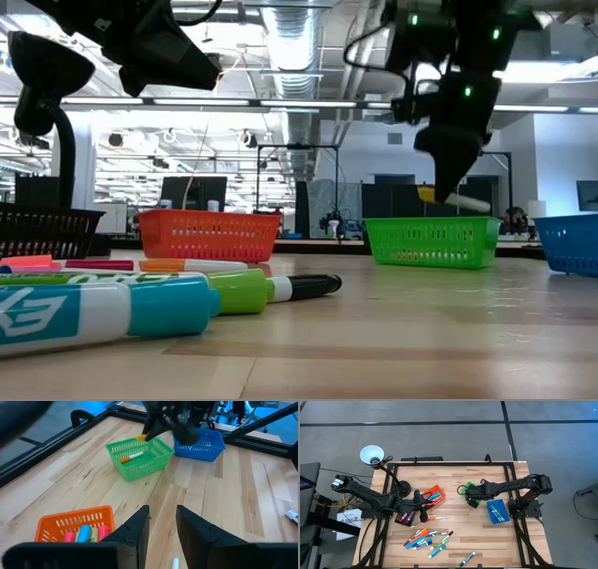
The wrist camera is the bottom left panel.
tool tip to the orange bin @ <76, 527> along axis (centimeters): 13
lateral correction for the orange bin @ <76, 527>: left
